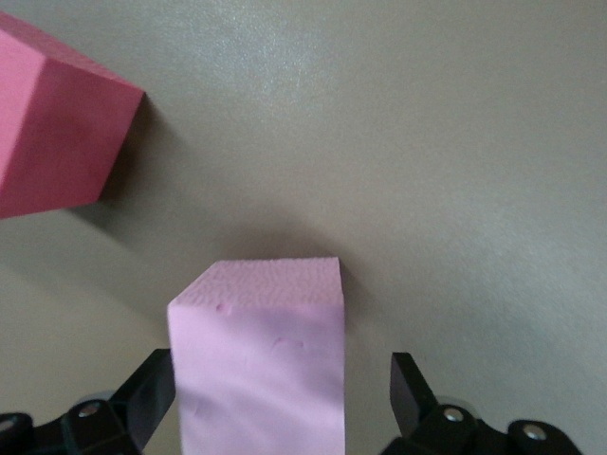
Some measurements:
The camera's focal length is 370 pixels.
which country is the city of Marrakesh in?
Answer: Morocco
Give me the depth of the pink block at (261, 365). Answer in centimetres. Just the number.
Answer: 12.3
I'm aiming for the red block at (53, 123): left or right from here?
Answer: left
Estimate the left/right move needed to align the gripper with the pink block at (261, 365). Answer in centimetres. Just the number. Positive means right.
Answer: -0.5
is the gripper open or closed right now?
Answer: open
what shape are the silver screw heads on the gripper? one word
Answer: round
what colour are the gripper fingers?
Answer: black
